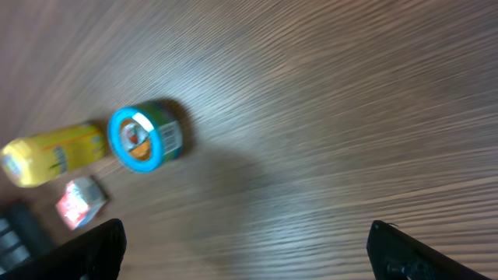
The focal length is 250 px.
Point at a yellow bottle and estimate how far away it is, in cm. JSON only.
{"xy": [42, 155], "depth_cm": 27.1}
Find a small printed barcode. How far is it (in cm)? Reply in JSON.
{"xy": [170, 129], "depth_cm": 25.8}
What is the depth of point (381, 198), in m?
0.203
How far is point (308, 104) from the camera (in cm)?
20.5
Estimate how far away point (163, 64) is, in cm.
25.7
